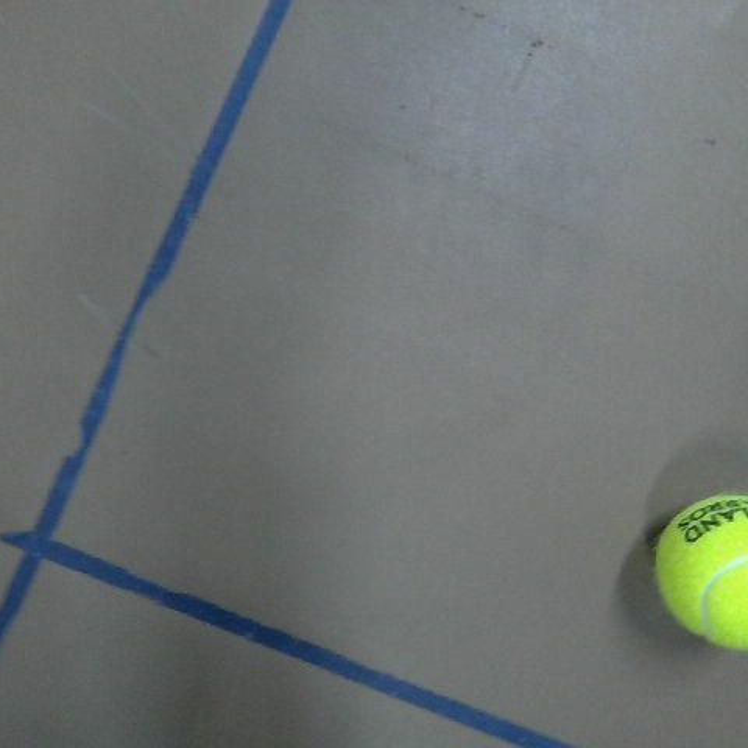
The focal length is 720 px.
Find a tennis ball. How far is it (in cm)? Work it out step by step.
Position in the image: (739, 568)
Opposite edges: (739, 494), (739, 649)
Size in the image = 649 - 494 = 155 px
Actual size ≈ 6.8 cm
Distance = focal length * actual size / size in the image = 720 * 6.8 / 155 = 31.6 cm
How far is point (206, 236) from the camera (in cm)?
35.3
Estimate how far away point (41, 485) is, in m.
0.351
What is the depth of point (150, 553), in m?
0.354
